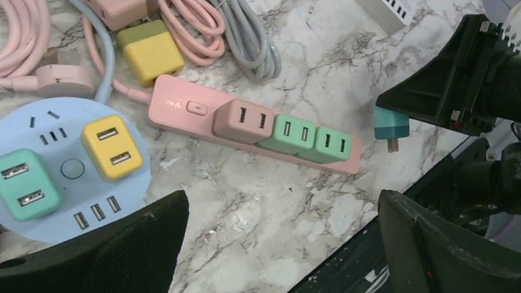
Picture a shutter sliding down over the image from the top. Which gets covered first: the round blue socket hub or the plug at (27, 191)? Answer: the round blue socket hub
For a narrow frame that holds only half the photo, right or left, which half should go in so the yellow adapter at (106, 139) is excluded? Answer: right
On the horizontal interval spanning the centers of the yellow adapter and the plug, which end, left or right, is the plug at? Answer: left
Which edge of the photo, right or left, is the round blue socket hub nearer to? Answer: left
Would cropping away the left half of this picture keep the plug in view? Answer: no
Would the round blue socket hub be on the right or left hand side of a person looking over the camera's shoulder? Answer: left
